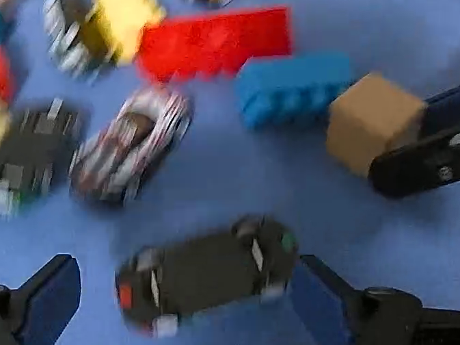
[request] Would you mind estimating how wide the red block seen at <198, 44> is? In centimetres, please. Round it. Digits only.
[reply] 3
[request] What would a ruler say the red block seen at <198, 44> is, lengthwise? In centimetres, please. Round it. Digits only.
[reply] 7
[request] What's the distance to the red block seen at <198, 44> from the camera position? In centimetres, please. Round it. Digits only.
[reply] 24
